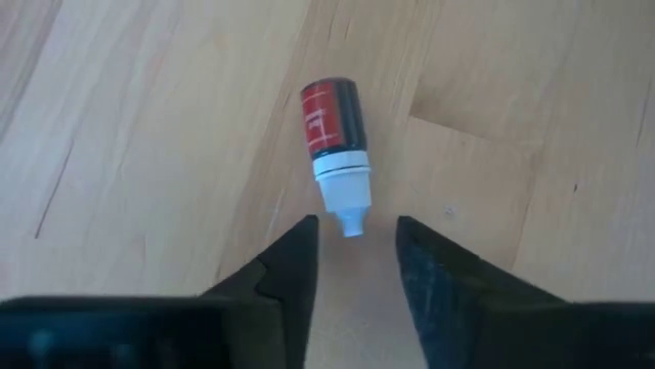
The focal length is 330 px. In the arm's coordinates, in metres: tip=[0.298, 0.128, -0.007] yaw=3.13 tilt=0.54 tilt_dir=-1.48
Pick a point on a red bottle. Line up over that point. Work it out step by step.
Red bottle: pixel (333, 138)
Spot straight below the gripper: (360, 240)
Offset right in the image ~ -0.008 m
Offset up in the image ~ 0.030 m
Image right, in the arm's axes = (cos(yaw), sin(yaw)) = (cos(3.13), sin(3.13)) = (-1.000, 0.012)
Image up, in the arm's axes = (-sin(yaw), cos(yaw)) = (-0.012, -1.000)
Move = offset right * image right + offset up * image up = -0.008 * (-1.000, 0.012) + 0.030 * (-0.012, -1.000) = (0.008, -0.030) m
Target = tip + move = (0.298, 0.128) + (0.008, -0.030) = (0.306, 0.098) m
Distance to move = sqrt(0.008**2 + (-0.030)**2) = 0.031 m
Lined up before the move (within 0.02 m)? 0.031 >= 0.02, so no
